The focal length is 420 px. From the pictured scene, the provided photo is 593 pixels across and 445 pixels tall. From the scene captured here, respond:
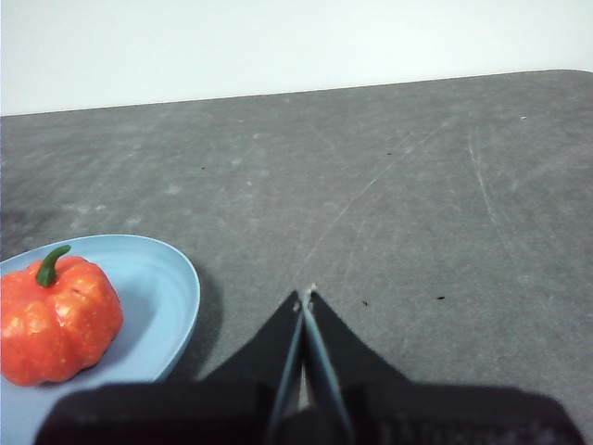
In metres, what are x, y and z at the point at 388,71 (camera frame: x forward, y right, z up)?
(0.717, 0.145, 0.256)

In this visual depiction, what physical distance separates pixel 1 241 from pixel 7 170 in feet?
0.63

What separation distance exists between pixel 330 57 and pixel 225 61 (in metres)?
0.18

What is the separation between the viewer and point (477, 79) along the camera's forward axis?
707 millimetres

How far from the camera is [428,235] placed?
35.4 cm

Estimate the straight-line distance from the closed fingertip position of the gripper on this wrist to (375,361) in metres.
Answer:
0.05

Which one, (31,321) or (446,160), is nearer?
(31,321)

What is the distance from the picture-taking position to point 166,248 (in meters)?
0.33

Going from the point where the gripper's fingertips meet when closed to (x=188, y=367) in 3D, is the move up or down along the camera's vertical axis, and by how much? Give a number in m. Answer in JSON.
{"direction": "down", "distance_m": 0.066}

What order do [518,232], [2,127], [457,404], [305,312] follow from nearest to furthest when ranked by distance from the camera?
[457,404] < [305,312] < [518,232] < [2,127]

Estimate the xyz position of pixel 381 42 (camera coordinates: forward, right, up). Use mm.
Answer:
(688, 127, 294)

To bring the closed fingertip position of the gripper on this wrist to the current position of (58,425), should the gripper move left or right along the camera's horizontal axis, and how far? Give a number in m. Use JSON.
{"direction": "left", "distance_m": 0.030}

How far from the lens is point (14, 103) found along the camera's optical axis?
0.75 m

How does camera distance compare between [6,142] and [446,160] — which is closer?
[446,160]

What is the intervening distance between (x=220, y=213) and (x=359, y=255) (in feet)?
0.49

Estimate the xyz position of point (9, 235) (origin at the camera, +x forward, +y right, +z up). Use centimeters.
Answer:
(41.1, -28.8, -1.3)

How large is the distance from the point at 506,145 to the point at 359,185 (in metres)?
0.19

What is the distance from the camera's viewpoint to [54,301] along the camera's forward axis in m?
0.24

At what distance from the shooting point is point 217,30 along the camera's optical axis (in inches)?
26.77

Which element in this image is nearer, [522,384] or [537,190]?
[522,384]

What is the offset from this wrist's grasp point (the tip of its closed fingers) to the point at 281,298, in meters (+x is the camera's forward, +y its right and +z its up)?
(0.173, -0.017, -0.031)

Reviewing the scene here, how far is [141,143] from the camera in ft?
1.93

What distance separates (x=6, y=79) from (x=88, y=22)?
7.54 inches

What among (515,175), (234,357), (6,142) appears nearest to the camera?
(234,357)

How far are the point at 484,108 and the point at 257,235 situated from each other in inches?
15.75

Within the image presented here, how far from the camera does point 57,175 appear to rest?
516mm

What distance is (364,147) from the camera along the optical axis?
514 mm
